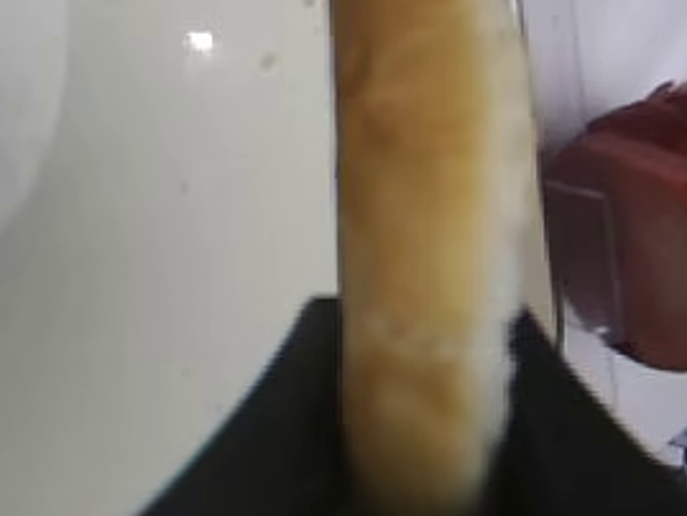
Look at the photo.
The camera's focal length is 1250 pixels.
Q1. which is deeper the spot at column 310, row 499 or the spot at column 249, row 47
Reply in plain English.
A1. Depth comparison of the spot at column 310, row 499 and the spot at column 249, row 47: the farther is the spot at column 249, row 47.

Q2. which is deeper the spot at column 203, row 420 or the spot at column 509, row 427
Reply in plain English.
A2. Depth comparison of the spot at column 203, row 420 and the spot at column 509, row 427: the farther is the spot at column 203, row 420.

Q3. which is deeper the spot at column 279, row 417 or the spot at column 261, row 215
Reply in plain English.
A3. Depth comparison of the spot at column 279, row 417 and the spot at column 261, row 215: the farther is the spot at column 261, row 215.

Q4. Let me check the distance from the spot at column 249, row 47 to the spot at column 310, row 499. Reply in plain English.
A4. Taking depth into account, the spot at column 249, row 47 and the spot at column 310, row 499 are 17.4 centimetres apart.

Q5. How far off is the spot at column 251, row 14 from whoever took this picture? Reply in plain English.
A5. The spot at column 251, row 14 is at a depth of 24.6 centimetres.

